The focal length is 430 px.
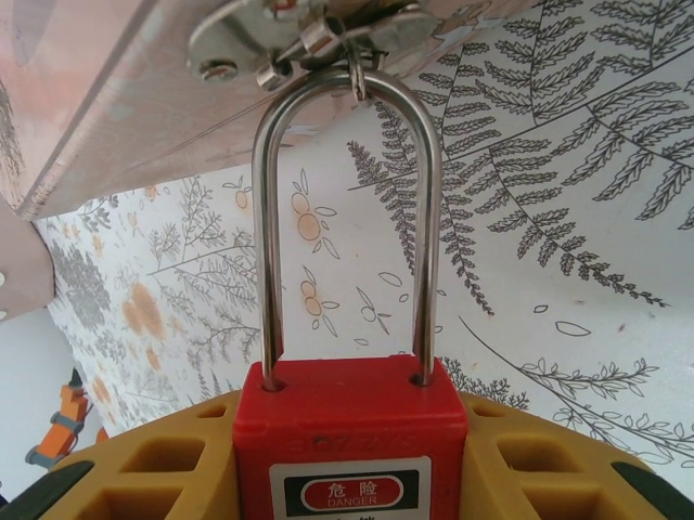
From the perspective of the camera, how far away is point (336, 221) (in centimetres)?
16.0

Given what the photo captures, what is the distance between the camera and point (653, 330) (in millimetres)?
102

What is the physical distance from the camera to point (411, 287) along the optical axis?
14.7 centimetres

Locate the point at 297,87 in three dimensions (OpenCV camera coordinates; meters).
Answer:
(-0.008, -0.027, 0.067)

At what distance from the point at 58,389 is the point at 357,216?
685 millimetres

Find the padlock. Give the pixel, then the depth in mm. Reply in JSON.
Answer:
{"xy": [348, 433], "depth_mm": 68}

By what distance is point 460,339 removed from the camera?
5.57 inches

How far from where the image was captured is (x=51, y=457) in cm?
62.2

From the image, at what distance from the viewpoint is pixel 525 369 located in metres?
0.129

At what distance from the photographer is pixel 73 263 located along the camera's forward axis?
1.383ft

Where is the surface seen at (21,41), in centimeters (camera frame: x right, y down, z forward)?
(-5.7, -3.8, 7.4)

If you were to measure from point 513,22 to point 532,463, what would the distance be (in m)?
0.095

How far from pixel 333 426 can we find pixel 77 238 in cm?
40.0

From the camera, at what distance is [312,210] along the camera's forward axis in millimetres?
167

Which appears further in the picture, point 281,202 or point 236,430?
point 281,202

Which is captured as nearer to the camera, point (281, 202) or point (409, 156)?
point (409, 156)

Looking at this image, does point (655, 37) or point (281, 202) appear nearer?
point (655, 37)

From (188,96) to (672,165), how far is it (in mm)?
97
